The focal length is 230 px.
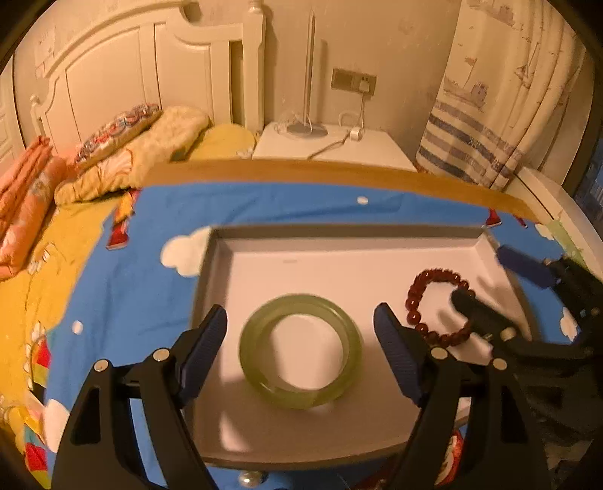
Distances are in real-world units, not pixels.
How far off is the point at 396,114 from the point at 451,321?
3.124 feet

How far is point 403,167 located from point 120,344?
30.75 inches

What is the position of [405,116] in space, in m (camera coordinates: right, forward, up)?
(0.456, 0.817, 0.573)

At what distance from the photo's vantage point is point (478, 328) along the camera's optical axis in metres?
0.100

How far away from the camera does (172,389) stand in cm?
5.8

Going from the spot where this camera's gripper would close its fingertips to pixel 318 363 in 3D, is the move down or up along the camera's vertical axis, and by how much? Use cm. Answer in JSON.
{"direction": "down", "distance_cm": 4.3}

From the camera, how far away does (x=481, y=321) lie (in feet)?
0.317

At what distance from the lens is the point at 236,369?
0.135m

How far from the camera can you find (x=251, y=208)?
23.9 centimetres

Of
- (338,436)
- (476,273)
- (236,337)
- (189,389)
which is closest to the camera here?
(189,389)

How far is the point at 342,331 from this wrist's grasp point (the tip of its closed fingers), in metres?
0.039

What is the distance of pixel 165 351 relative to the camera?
6.9 centimetres

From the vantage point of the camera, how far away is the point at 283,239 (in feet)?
0.643

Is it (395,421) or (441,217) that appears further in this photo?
(441,217)

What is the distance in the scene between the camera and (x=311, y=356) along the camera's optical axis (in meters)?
0.147

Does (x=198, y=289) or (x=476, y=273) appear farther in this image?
(x=476, y=273)

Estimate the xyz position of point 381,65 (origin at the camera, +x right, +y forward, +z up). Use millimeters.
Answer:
(319, 659, 718)

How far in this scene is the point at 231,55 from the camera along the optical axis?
0.615 metres

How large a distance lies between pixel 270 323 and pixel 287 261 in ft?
0.200

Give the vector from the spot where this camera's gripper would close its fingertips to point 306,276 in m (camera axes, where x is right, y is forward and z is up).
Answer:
(0.005, 0.059, 0.012)

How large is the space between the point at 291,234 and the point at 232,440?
16.3cm

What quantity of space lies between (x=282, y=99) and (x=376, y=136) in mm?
403

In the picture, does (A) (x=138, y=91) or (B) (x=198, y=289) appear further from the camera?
(A) (x=138, y=91)

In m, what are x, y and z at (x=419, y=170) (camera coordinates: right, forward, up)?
(0.410, 0.698, 0.270)

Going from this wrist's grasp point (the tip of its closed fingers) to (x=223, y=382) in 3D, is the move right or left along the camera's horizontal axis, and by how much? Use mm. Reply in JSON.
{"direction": "left", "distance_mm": 50}

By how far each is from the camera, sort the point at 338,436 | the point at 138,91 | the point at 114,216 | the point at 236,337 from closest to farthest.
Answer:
the point at 338,436
the point at 236,337
the point at 114,216
the point at 138,91
